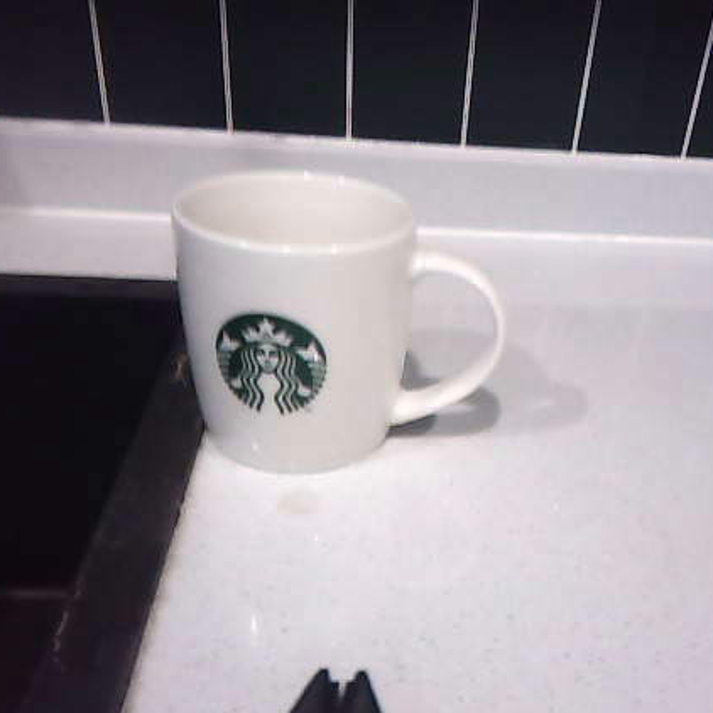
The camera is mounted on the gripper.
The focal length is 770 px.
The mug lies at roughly 256 mm from the camera.
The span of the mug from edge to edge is 111 mm.
